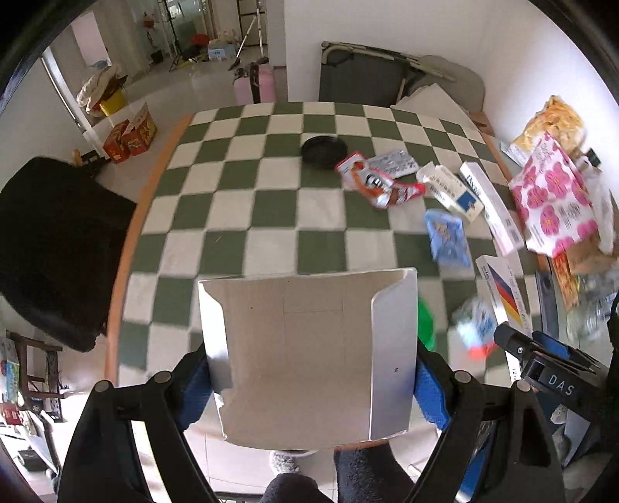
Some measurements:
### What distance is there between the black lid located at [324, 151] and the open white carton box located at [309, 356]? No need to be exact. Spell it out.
Four hundred seven millimetres

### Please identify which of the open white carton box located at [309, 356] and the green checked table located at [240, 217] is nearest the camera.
The open white carton box

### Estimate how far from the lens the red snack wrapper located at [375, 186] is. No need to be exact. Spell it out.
Three hundred eighty-three millimetres

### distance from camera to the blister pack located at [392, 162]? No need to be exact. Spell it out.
Four hundred fourteen millimetres

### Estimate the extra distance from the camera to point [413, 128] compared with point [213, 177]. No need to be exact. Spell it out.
Seventy-five millimetres

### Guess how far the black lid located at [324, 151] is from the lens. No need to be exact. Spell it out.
Four hundred seven millimetres

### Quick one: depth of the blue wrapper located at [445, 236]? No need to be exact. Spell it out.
Three hundred thirty-two millimetres

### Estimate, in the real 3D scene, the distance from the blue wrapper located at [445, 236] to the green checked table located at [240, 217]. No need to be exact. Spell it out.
Three hundred thirty millimetres

